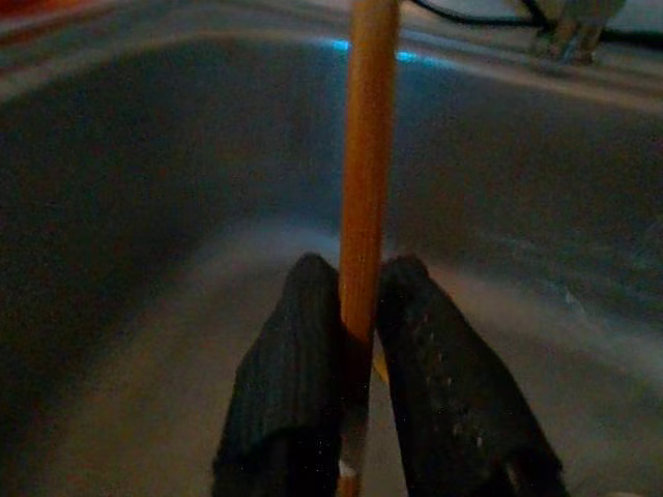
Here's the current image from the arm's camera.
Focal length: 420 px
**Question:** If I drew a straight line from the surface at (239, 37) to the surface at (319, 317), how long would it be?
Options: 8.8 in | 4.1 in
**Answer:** 8.8 in

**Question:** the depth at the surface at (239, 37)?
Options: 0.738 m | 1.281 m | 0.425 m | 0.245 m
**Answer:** 0.245 m

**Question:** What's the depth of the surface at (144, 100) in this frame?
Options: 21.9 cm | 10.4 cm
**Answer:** 21.9 cm

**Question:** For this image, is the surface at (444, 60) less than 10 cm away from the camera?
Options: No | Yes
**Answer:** No

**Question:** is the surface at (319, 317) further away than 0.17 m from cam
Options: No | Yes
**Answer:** No

